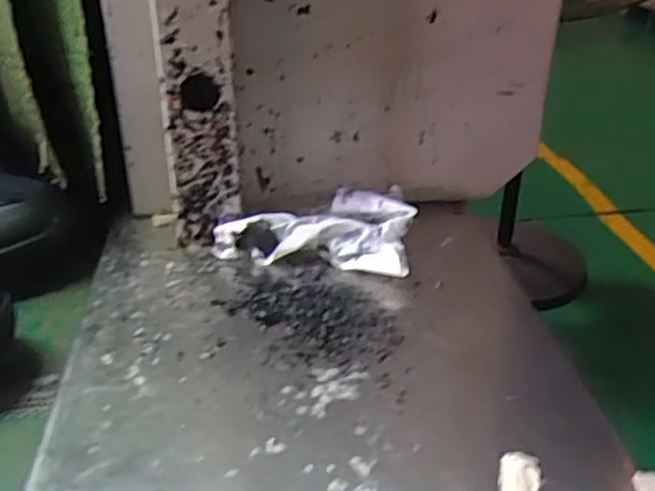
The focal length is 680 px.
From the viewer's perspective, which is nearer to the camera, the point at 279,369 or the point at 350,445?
the point at 350,445

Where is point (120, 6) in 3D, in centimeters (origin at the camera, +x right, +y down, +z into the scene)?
(-11.4, -13.1, 37.2)

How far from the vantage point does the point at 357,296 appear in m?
0.370

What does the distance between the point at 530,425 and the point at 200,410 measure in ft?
0.461

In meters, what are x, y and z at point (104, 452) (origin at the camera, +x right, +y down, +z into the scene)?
(-0.090, 0.083, 0.275)

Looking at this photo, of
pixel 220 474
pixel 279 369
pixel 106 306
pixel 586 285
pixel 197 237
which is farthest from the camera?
pixel 586 285

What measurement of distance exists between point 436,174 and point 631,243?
5.944 feet

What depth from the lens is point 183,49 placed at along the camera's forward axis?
1.159 feet

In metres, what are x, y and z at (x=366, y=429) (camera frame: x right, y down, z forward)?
(0.016, 0.077, 0.285)

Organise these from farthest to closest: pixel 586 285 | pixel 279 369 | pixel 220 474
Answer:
pixel 586 285 > pixel 279 369 > pixel 220 474

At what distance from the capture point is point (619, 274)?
1.836m

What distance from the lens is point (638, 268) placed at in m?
1.877

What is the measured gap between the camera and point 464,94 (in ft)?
1.417

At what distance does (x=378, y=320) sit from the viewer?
35.1 cm

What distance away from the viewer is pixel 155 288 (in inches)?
14.77

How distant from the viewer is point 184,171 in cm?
39.0

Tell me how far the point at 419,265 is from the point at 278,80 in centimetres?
14.0

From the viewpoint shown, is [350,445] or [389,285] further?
[389,285]

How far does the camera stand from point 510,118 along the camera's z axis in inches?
17.46

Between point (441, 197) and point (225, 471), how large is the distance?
0.860 ft

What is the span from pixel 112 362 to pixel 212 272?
0.282ft

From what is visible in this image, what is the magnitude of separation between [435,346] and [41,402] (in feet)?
0.647
